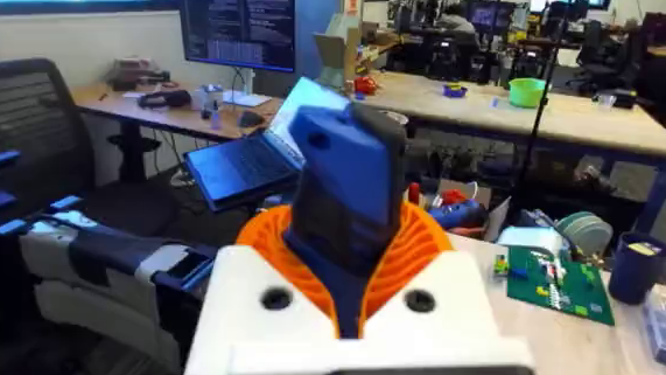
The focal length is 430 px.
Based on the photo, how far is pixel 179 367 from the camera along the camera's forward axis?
1.404 ft

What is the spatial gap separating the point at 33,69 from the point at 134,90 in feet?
1.671

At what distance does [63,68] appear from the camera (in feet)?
7.013

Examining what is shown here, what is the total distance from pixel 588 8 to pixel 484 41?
3.070 metres

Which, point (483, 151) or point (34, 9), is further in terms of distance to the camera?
point (483, 151)

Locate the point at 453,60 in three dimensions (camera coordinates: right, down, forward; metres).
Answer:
(0.755, -0.800, 2.660)

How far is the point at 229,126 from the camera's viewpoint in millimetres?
1726

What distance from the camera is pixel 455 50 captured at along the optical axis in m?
2.693

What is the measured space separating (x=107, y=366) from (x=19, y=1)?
1.671 meters

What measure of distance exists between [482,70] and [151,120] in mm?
3716

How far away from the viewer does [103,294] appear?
44.7 centimetres

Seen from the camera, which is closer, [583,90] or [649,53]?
[649,53]

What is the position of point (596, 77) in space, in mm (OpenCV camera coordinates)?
(3476, -1449, 5570)

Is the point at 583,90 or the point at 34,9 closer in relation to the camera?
the point at 34,9

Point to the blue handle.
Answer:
(344, 202)

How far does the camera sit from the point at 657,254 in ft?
2.186

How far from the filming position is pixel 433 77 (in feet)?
9.277

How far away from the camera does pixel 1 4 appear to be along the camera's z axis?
1874mm
